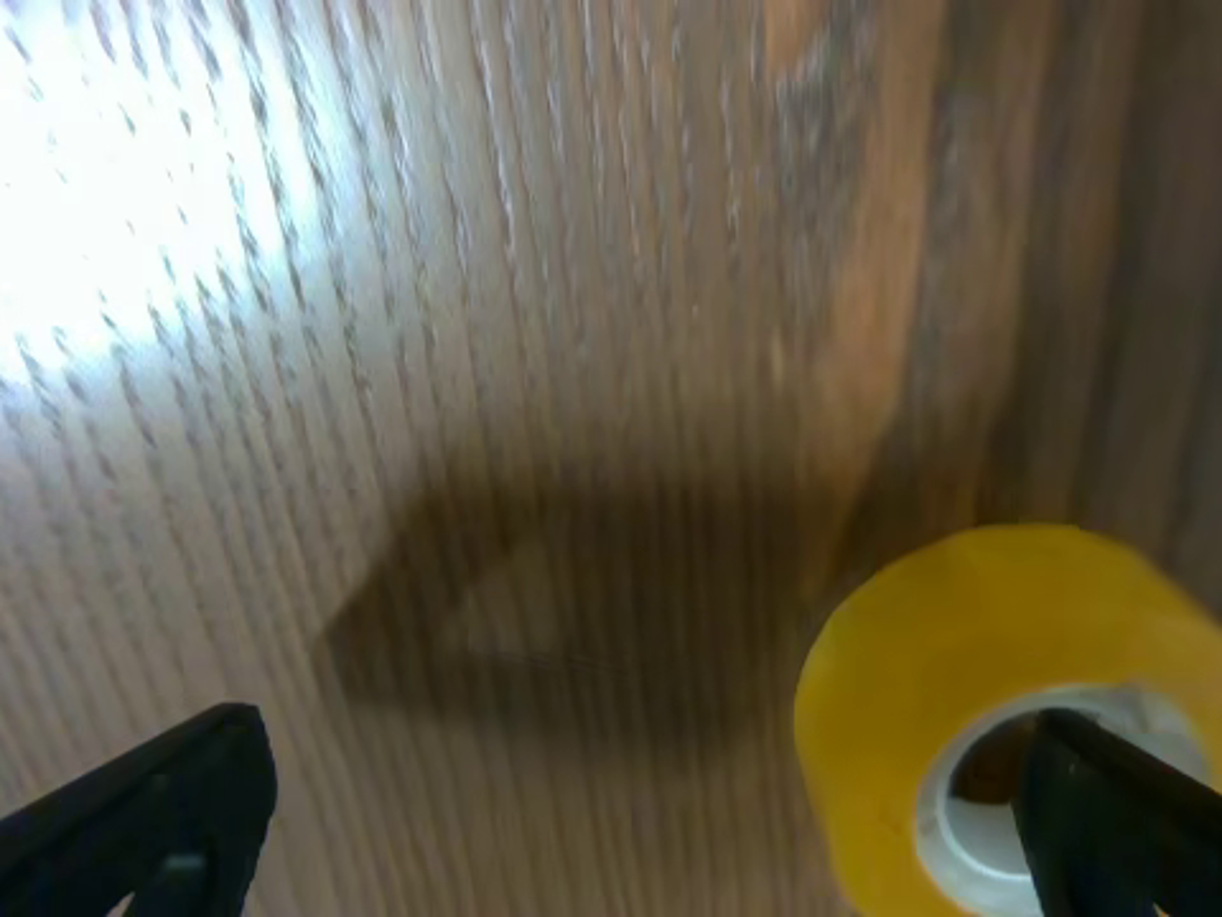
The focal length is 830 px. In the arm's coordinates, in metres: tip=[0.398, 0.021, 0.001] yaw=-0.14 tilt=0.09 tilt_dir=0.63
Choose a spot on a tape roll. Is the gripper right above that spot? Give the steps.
Tape roll: at (1024, 620)
Spot straight below the gripper: (623, 689)
Gap right in the image ≈ 0.043 m
Gap up in the image ≈ 0.018 m
Image right, in the arm's axes = (cos(yaw), sin(yaw)) = (cos(-0.14), sin(-0.14)) = (0.990, -0.140)
Image up, in the arm's axes = (-sin(yaw), cos(yaw)) = (0.140, 0.990)
Move = gap right * image right + gap up * image up = 0.043 * (0.990, -0.140) + 0.018 * (0.140, 0.990) = (0.045, 0.012) m
Goal = tip + move = (0.398, 0.021) + (0.045, 0.012) = (0.443, 0.033) m
Length of the move = sqrt(0.045^2 + 0.012^2) = 0.047 m
Lined up (within 0.02 m)? 0.047 >= 0.02, so no
